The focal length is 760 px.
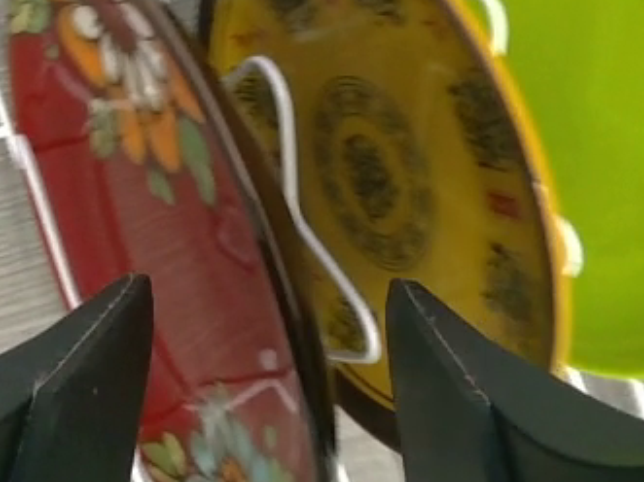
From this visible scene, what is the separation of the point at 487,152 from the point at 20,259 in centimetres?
16.7

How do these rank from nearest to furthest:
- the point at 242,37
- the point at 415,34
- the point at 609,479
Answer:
the point at 609,479 < the point at 415,34 < the point at 242,37

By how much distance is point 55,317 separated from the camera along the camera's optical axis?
0.255 m

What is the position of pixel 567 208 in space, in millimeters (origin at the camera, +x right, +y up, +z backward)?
(69, 9, -218)

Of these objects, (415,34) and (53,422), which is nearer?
(53,422)

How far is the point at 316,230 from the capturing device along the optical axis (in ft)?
0.741

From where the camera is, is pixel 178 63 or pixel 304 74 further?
pixel 304 74

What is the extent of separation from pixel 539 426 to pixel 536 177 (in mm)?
78

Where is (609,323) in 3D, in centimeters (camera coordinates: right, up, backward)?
(7.8, -2.2, -21.2)

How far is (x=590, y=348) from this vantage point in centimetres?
21.9

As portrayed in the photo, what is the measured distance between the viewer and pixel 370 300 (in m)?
0.216

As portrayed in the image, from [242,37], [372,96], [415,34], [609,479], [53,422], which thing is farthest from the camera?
[242,37]

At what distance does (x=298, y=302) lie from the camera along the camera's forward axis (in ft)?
0.416

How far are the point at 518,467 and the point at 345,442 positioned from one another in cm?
21.8

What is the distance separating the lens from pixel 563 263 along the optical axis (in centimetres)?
14.6

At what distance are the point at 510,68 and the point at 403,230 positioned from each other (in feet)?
0.215

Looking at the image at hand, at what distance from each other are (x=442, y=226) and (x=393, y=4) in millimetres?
54

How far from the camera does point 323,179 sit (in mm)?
217

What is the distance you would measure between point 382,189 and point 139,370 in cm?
9.2

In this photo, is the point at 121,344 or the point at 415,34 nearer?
the point at 121,344

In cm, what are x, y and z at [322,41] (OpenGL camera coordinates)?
(0.0, 5.1, -19.3)

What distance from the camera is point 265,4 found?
19.9 cm

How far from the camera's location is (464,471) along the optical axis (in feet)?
0.283
